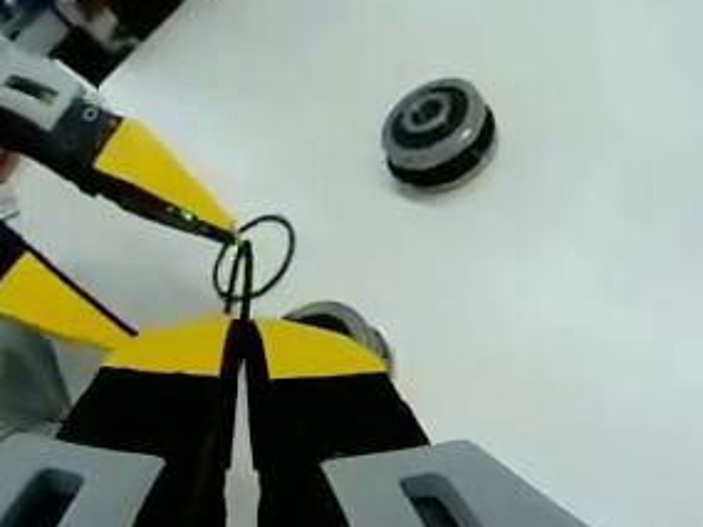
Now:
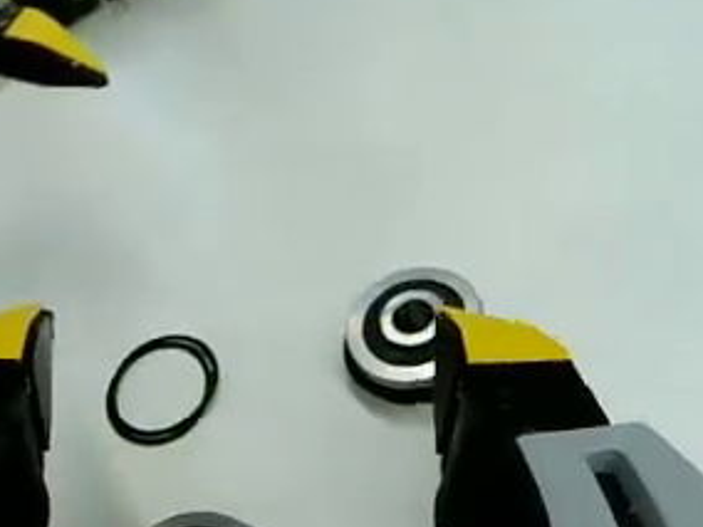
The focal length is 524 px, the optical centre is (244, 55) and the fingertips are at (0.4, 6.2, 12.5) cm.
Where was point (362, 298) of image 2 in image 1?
[390, 117]
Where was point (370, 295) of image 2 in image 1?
[395, 113]
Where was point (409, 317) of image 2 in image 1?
[425, 112]
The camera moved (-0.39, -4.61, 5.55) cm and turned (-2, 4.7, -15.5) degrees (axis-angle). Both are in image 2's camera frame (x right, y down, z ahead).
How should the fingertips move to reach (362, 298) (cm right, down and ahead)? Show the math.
Match in image 1: (390, 117)
Lens distortion: too large to triangulate
Estimated depth ~ 14.8 cm
Right of the camera ~ 3.7 cm
Down from the camera ~ 7.6 cm
From the fingertips = (right, down, depth) - fingertips = (3.7, 7.6, 14.8) - (0.4, 6.2, 12.5) = (3.3, 1.4, 2.3) cm
If I closed now, would that point be between the fingertips? no
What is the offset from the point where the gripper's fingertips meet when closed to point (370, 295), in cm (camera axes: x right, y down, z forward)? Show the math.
Match in image 1: (395, 113)
Lens distortion: too large to triangulate
Estimated depth ~ 14.8 cm
Right of the camera ~ 3.9 cm
Down from the camera ~ 7.5 cm
From the fingertips = (right, down, depth) - fingertips = (3.9, 7.5, 14.8) - (0.4, 6.2, 12.5) = (3.5, 1.3, 2.3) cm
If I closed now, would that point be between the fingertips? no
